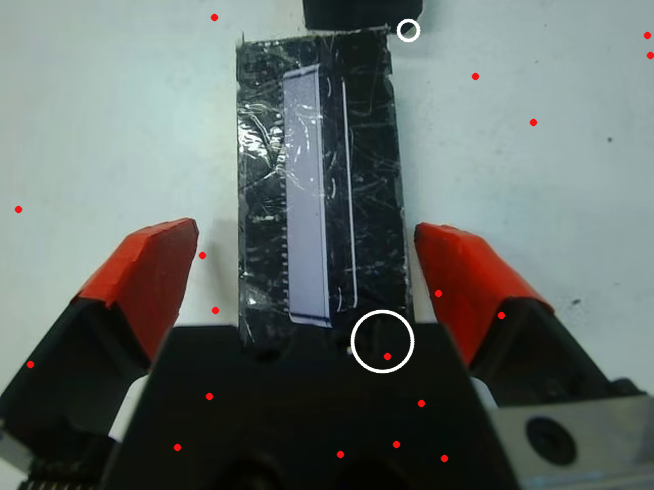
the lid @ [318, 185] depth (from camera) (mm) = 102
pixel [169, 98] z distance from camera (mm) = 152
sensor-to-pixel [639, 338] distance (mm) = 107
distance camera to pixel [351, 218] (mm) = 99
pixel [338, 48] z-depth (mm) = 105
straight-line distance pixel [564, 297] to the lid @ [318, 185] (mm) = 100
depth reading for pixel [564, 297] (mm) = 113
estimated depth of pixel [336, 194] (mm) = 101
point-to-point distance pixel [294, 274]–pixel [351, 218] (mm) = 25
